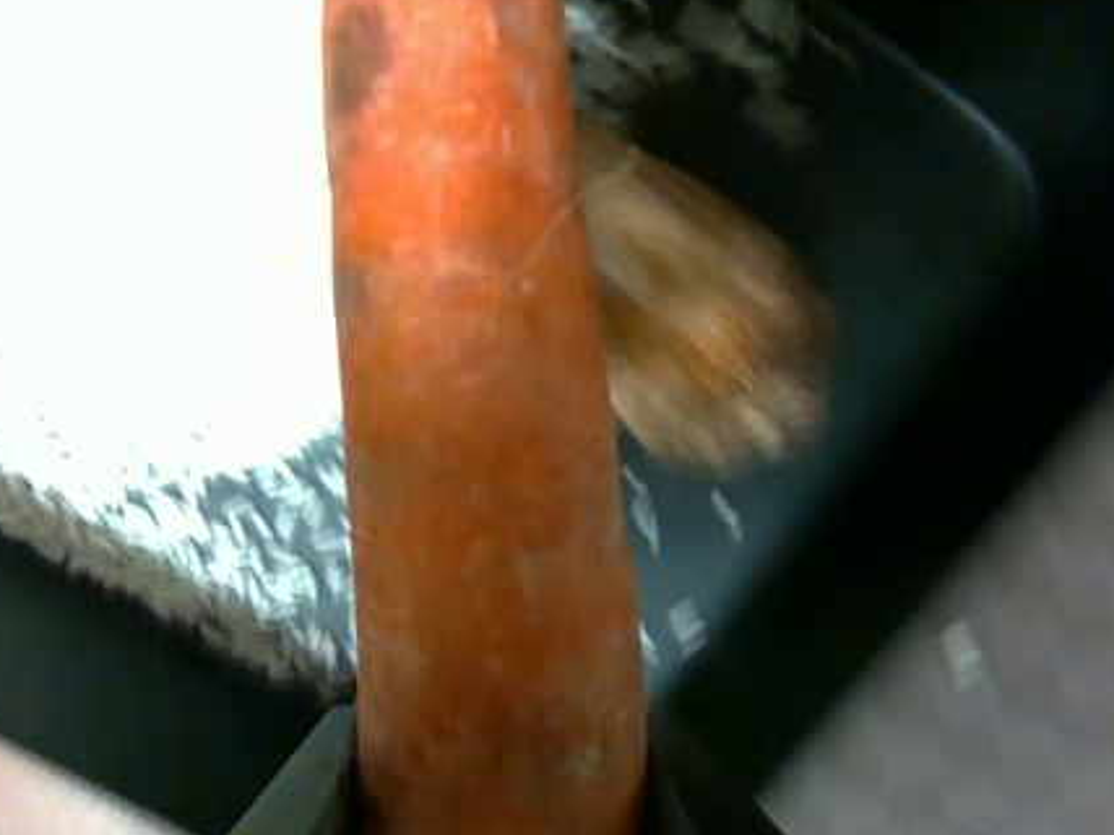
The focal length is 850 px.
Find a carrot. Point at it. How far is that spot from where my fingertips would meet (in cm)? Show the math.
Where the fingertips would meet: at (500, 753), depth ≈ 9.5 cm
Carrot: at (498, 649), depth ≈ 7.5 cm
Ahead = object depth - fingertip depth = 7.5 - 9.5 = -2.0 cm
Right of the fingertips ≈ 0.0 cm
Down from the fingertips ≈ -1.6 cm
Distance = √(ahead² + right² + down²) = √((-2.0)² + 0.0² + (-1.6)²) = 2.6 cm
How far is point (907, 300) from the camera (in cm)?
15.5
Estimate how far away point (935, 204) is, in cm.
15.0
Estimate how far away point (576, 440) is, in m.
0.08
